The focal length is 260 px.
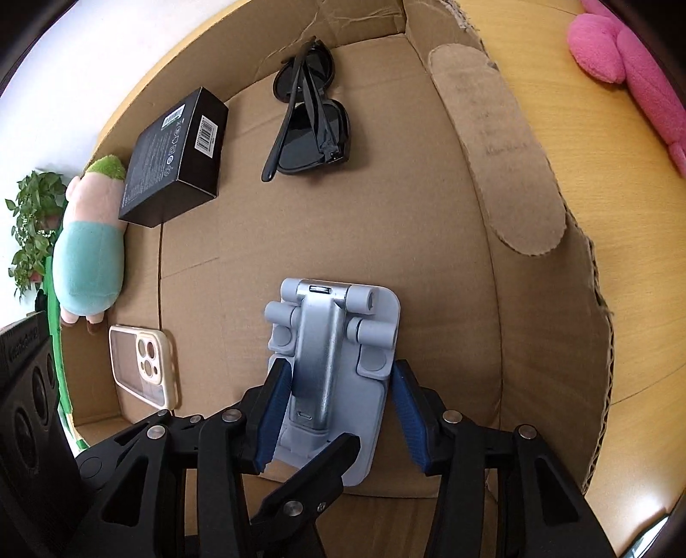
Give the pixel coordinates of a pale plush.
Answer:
(87,253)

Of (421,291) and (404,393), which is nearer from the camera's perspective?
(404,393)

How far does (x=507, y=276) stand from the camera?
0.304 feet

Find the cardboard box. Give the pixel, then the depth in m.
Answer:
(463, 300), 0.114 m

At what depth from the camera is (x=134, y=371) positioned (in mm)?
217

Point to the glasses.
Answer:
(310, 112)

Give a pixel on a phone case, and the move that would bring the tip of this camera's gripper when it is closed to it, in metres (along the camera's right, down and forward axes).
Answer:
[143, 365], offset (-0.187, 0.030, 0.064)

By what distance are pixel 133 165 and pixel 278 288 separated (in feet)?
0.64

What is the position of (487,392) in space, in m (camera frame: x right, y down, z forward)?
(0.072, 0.047, 0.107)

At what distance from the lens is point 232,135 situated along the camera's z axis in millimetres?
173

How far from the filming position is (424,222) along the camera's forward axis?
0.12 metres

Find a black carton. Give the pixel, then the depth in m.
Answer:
(178, 156), 0.140 m

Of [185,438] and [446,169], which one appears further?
[446,169]

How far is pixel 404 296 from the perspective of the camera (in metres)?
0.12

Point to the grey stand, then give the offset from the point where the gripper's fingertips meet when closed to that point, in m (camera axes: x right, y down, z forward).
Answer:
[330, 378], offset (-0.005, 0.000, -0.017)

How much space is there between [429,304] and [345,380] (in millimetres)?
53

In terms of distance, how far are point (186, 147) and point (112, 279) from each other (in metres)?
0.16

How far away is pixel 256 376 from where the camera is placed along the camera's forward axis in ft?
0.51

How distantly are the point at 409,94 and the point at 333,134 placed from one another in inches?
2.38

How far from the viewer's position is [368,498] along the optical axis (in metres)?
0.13

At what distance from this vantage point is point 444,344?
0.12m

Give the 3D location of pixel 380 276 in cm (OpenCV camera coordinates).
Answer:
(2.0, -1.0, 12.8)
